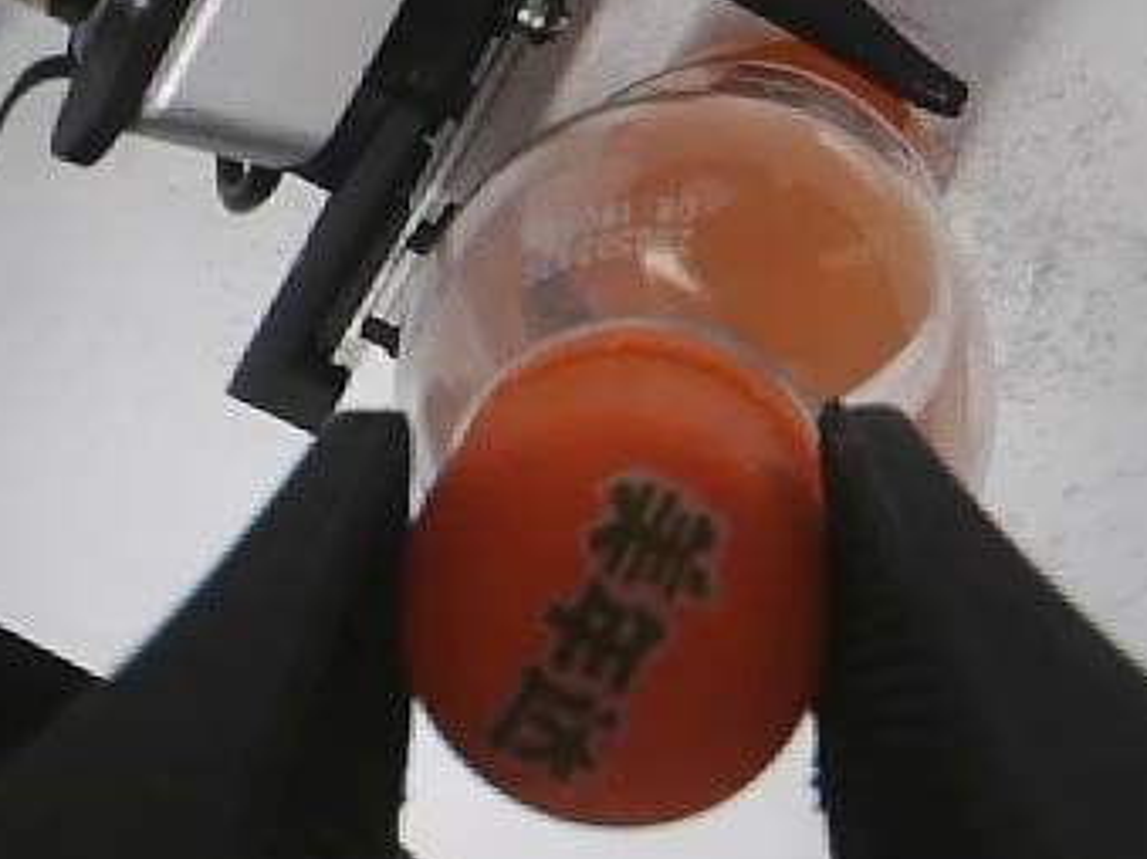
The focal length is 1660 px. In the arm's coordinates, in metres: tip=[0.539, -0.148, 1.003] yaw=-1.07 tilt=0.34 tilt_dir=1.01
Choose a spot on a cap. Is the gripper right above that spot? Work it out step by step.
Cap: pixel (617, 539)
Where the gripper would land: (621, 544)
Error right in the image ~ 0.002 m
Error up in the image ~ 0.006 m
Image right, in the arm's axes = (cos(yaw), sin(yaw)) = (cos(-1.07), sin(-1.07)) = (0.480, -0.877)
Image up, in the arm's axes = (-sin(yaw), cos(yaw)) = (0.877, 0.480)
Move = error right * image right + error up * image up = 0.002 * (0.480, -0.877) + 0.006 * (0.877, 0.480) = (0.006, 0.001) m
New position = tip + move = (0.539, -0.148) + (0.006, 0.001) = (0.545, -0.147) m
Length of the move = sqrt(0.006**2 + 0.001**2) = 0.006 m
Lined up (within 0.02 m)? 0.006 < 0.02, so yes
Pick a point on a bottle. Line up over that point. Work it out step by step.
Bottle: pixel (715, 258)
Where the gripper would land: (621, 544)
Error right in the image ~ 0.005 m
Error up in the image ~ 0.017 m
Image right, in the arm's axes = (cos(yaw), sin(yaw)) = (cos(-1.07), sin(-1.07)) = (0.480, -0.877)
Image up, in the arm's axes = (-sin(yaw), cos(yaw)) = (0.877, 0.480)
Move = error right * image right + error up * image up = 0.005 * (0.480, -0.877) + 0.017 * (0.877, 0.480) = (0.017, 0.004) m
New position = tip + move = (0.539, -0.148) + (0.017, 0.004) = (0.556, -0.144) m
Length of the move = sqrt(0.017**2 + 0.004**2) = 0.017 m
Already lined up (within 0.02 m)? 0.017 < 0.02, so yes
